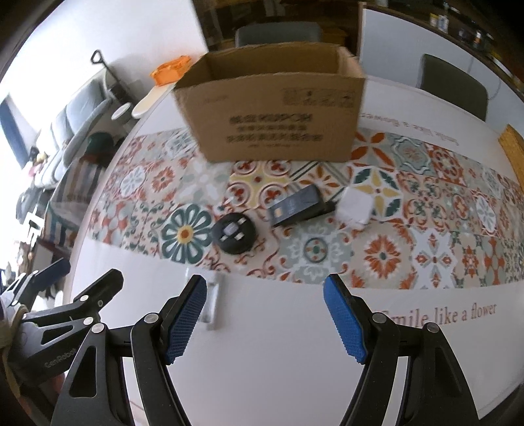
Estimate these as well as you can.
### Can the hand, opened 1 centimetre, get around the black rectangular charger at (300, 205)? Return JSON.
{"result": false}

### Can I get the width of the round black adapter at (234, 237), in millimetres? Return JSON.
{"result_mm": 51}

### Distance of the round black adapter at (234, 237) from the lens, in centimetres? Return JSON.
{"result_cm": 24}

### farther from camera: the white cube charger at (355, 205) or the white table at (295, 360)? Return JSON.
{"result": "white cube charger"}

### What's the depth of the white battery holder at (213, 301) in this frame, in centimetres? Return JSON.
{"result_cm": 23}

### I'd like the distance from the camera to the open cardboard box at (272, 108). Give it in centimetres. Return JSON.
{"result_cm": 21}

